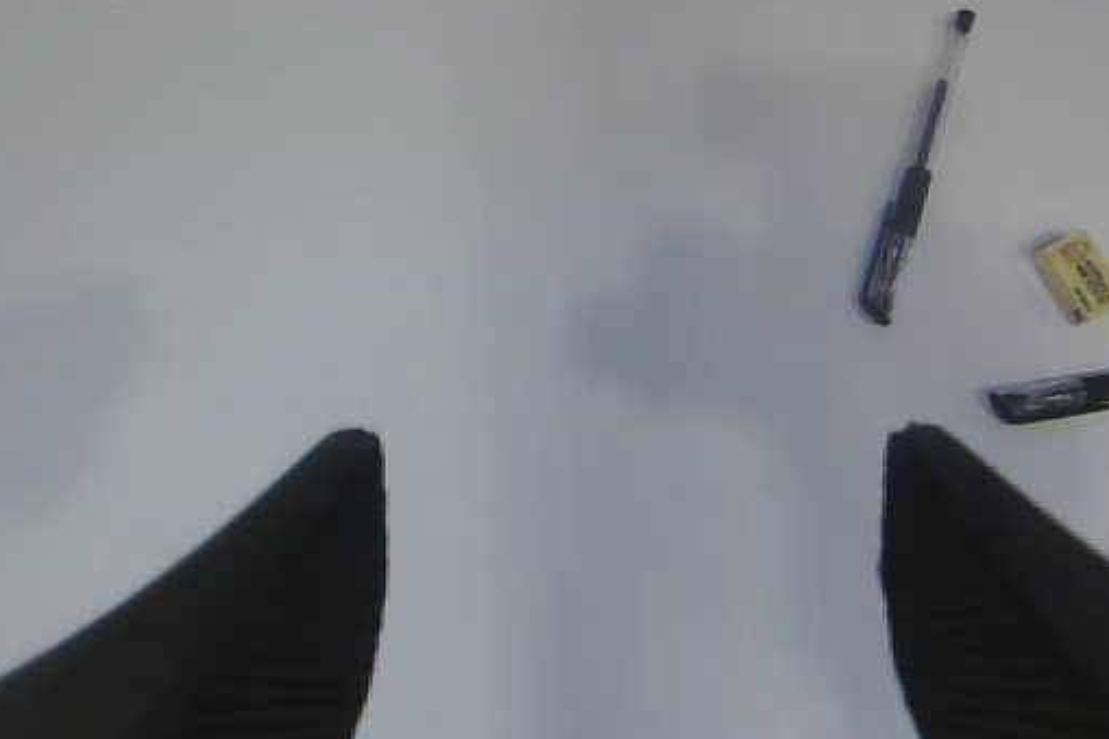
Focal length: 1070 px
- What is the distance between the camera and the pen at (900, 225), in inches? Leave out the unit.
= 16.4
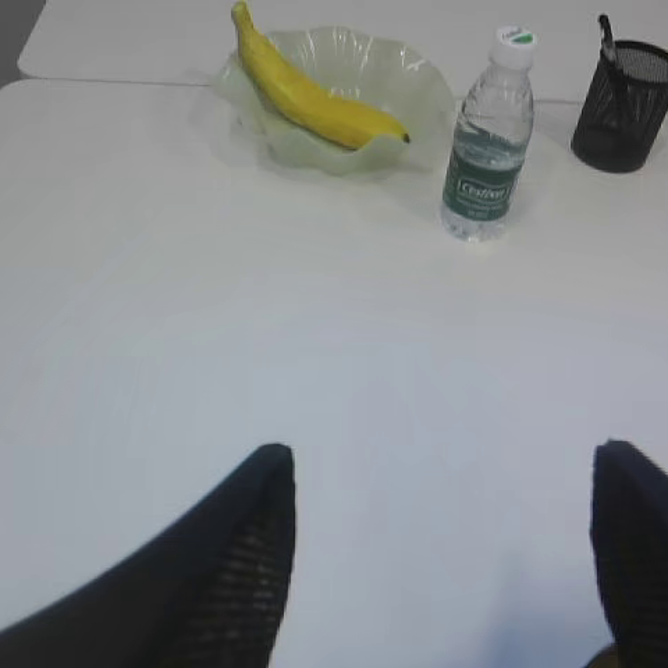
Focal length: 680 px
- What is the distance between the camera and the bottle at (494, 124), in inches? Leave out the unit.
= 20.3
